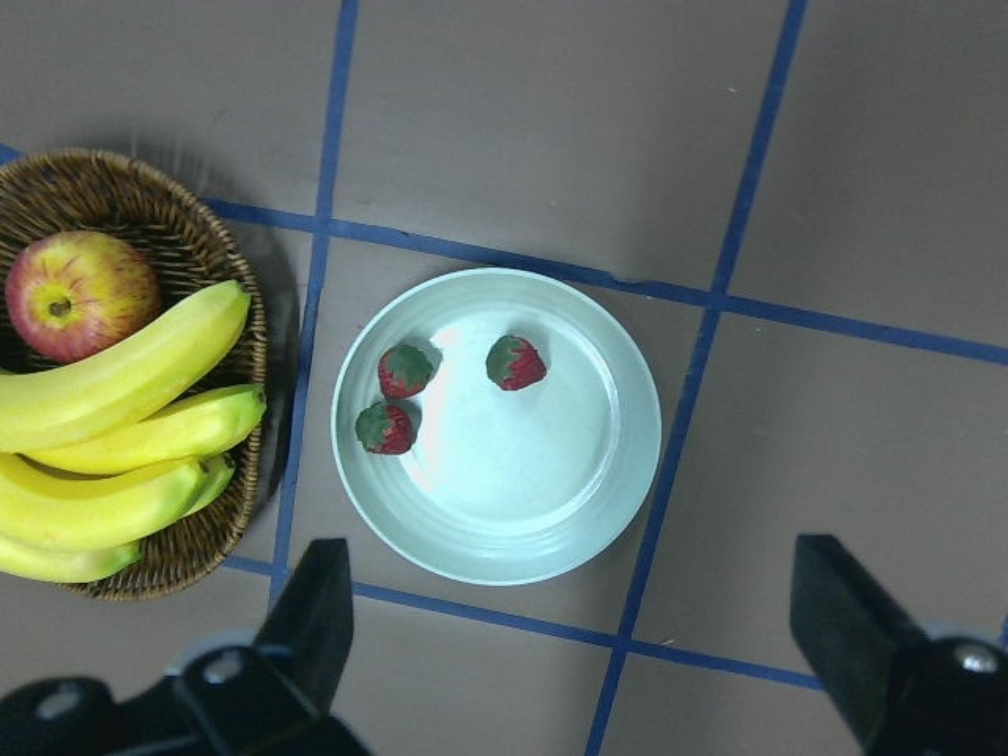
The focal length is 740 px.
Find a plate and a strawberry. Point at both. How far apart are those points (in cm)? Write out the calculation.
Plate: at (515, 484), depth ≈ 46.4 cm
Strawberry: at (515, 366), depth ≈ 42.1 cm
Difference across the image ≈ 7.4 cm
Depth difference = 46.4 - 42.1 = 4.3 cm
Total distance = √(difference across the image² + depth difference²) = √(7.4² + 4.3²) = 8.6 cm
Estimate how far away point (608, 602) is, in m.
0.489
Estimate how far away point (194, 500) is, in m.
0.415
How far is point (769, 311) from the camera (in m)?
0.433
